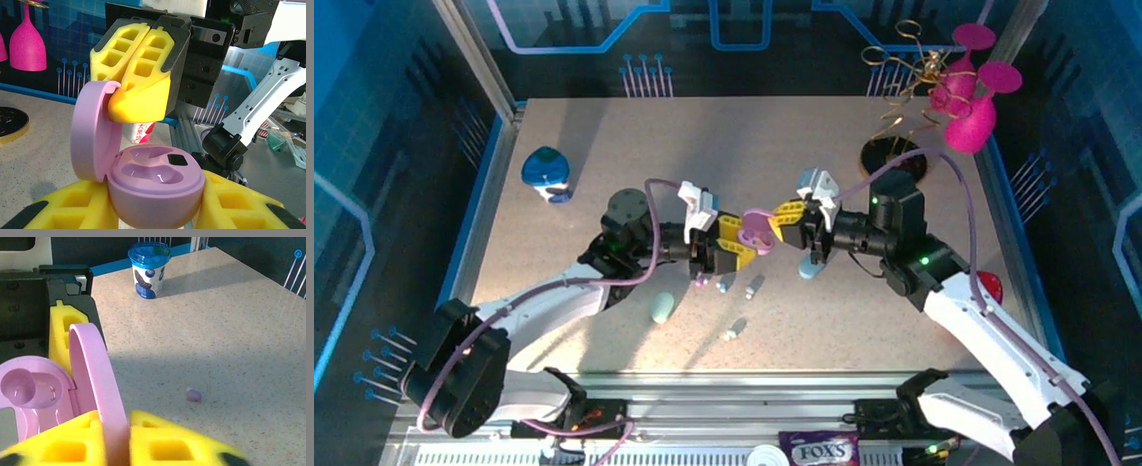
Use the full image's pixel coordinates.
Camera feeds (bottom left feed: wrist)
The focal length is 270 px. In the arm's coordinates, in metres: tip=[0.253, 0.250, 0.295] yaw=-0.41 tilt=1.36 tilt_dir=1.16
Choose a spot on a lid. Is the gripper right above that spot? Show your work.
Lid: at (95, 377)
Going straight down, the gripper lands at: (118, 424)
Error right in the picture: about -0.006 m
Error up in the picture: about 0.005 m
Picture right, in the arm's axes = (cos(yaw), sin(yaw)) = (cos(-0.41), sin(-0.41)) = (0.917, -0.399)
Picture up, in the arm's axes = (-sin(yaw), cos(yaw)) = (0.399, 0.917)
Move = error right * picture right + error up * picture up = -0.006 * (0.917, -0.399) + 0.005 * (0.399, 0.917) = (-0.004, 0.007) m
Goal = tip + move = (0.253, 0.250) + (-0.004, 0.007) = (0.249, 0.257) m
Length of the move = sqrt((-0.004)^2 + 0.007^2) = 0.008 m
Lined up (within 0.02 m)? 0.008 < 0.02, so yes
